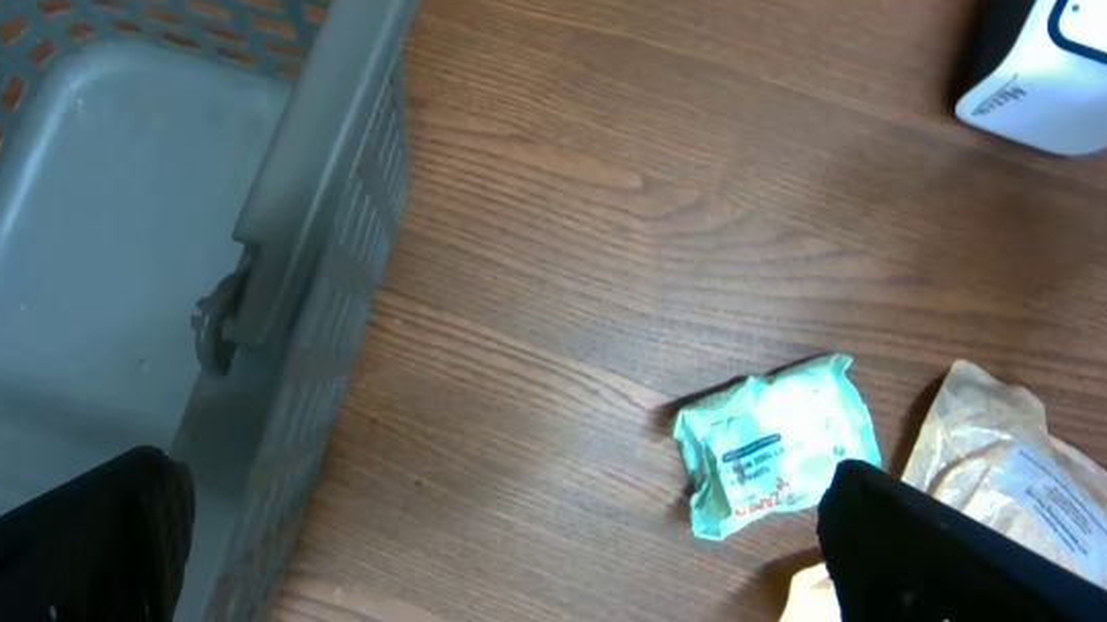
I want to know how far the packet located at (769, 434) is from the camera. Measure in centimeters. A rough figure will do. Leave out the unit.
37

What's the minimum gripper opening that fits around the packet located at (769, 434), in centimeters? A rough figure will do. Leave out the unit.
10

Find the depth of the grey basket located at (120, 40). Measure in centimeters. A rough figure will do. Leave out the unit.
40

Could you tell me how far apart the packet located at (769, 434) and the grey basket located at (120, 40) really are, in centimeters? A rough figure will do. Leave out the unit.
44

